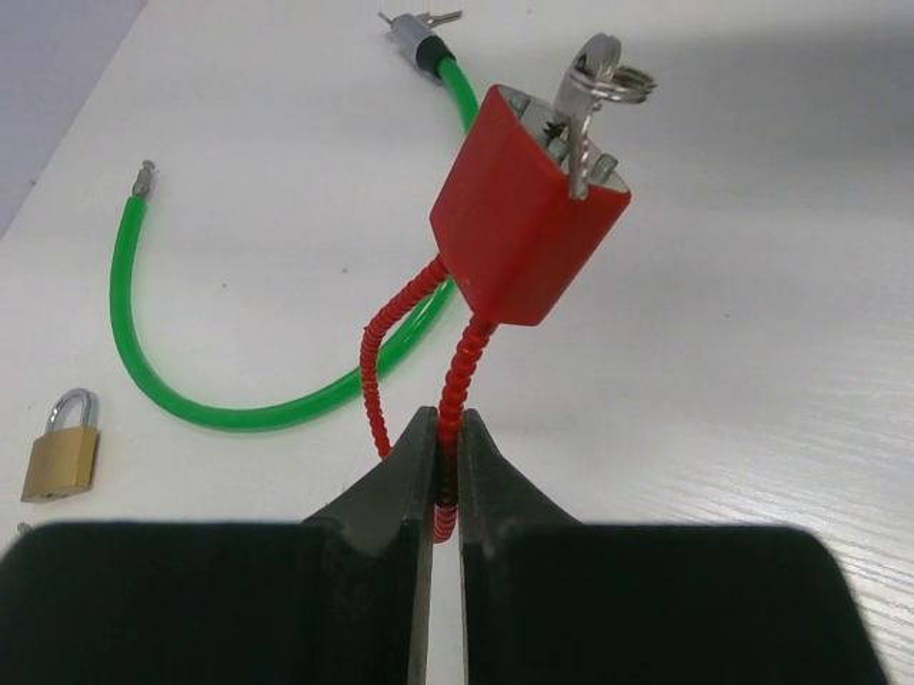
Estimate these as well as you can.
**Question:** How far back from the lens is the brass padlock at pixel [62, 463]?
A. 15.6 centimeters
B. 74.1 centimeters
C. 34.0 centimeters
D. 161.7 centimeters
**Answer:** C

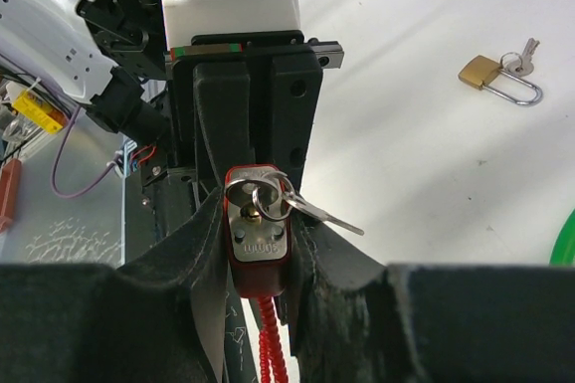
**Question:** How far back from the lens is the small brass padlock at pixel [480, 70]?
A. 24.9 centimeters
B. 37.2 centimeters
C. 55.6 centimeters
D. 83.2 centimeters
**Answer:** B

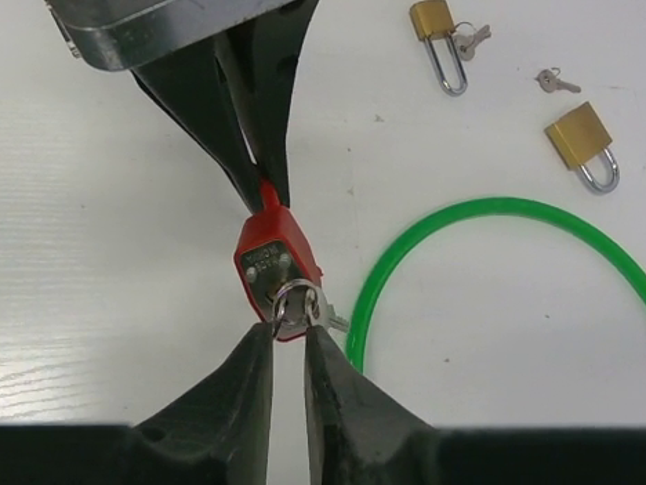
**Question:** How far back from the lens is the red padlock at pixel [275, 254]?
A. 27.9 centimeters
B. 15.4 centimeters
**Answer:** B

